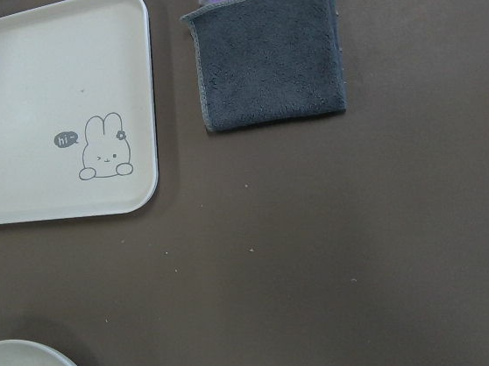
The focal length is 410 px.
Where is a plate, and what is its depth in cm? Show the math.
Location: (53, 138)
Opposite edges: (42, 7), (55, 218)
Span in the image = sqrt((55 - 42)^2 + (218 - 7)^2) = 211 px
True span: about 22.7 cm
Distance from the camera = focal length * true span / span in the image = 410 * 22.7 / 211 = 44.1 cm
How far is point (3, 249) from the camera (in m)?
0.424
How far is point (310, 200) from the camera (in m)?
0.339
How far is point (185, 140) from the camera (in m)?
0.377
